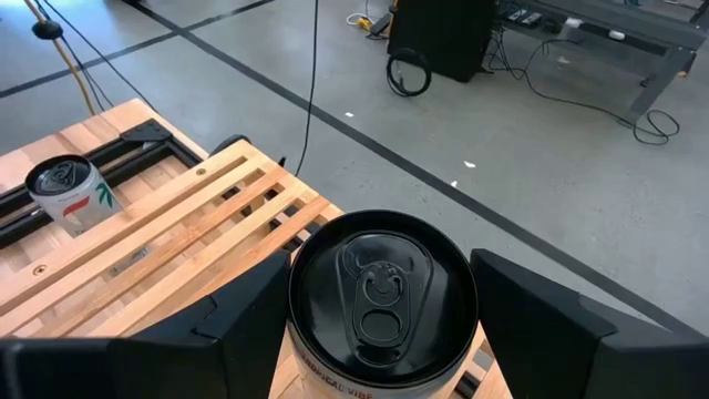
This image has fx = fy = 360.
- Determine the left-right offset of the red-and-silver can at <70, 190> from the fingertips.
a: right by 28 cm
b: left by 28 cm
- b
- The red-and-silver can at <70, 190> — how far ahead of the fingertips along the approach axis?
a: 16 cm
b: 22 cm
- b
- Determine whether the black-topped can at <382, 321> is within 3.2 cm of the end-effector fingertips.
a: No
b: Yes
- b
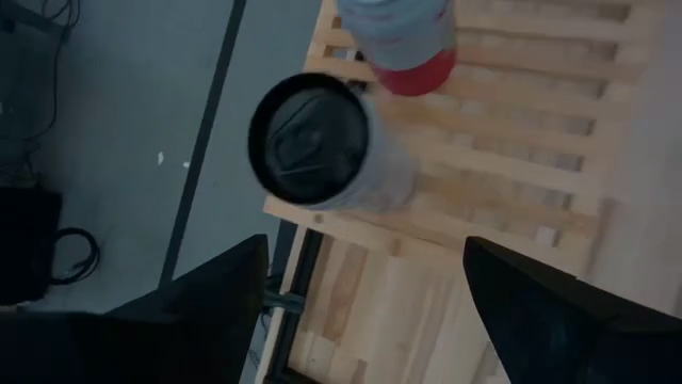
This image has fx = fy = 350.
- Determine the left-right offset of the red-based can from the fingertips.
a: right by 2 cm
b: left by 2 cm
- a
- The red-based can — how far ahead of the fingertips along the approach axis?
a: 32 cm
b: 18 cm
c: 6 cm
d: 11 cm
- d
